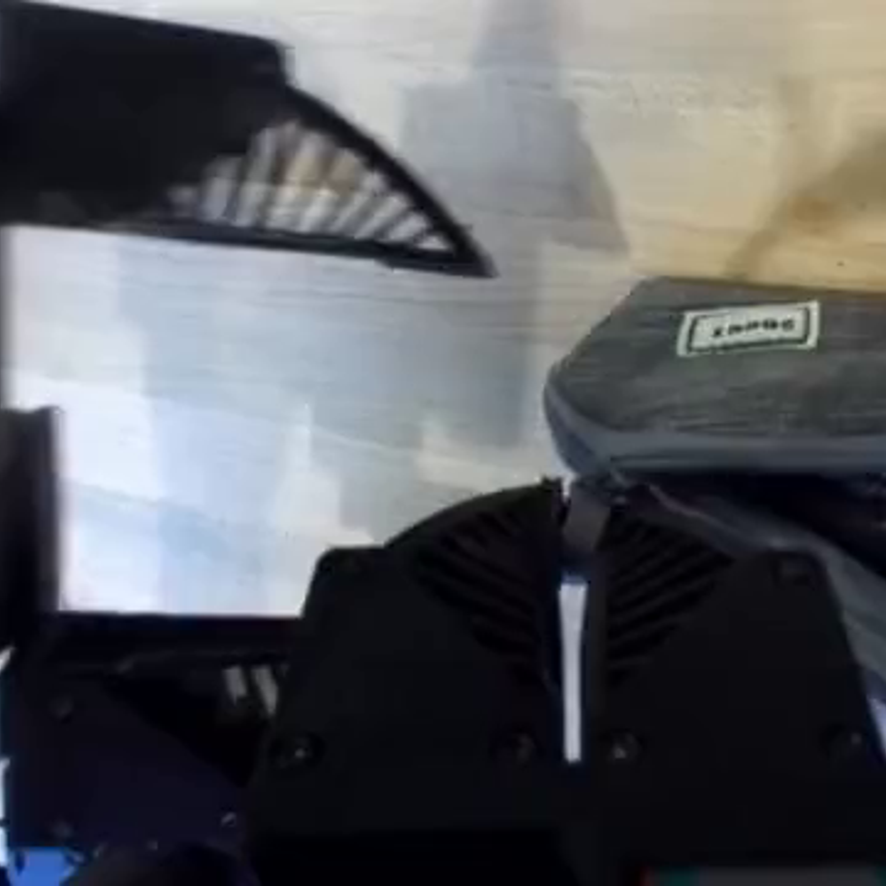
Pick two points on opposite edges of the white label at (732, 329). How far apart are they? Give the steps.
Physical size ≈ 3.7 cm
Edge pixels: (681, 333), (819, 324)
Size in pixels = √((819 − 681)² + (333 − 324)²) = 138 px
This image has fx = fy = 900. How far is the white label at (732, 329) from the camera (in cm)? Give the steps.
Depth = focal length × physical size ÷ size in pixels = 900 × 3.7 ÷ 138 = 24.1 cm
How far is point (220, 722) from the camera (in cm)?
21.3
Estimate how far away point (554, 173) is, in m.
0.30
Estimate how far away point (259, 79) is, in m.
0.17
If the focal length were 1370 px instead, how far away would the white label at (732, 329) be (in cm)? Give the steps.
Depth = focal length × physical size ÷ size in pixels = 1370 × 3.7 ÷ 138 = 36.7 cm
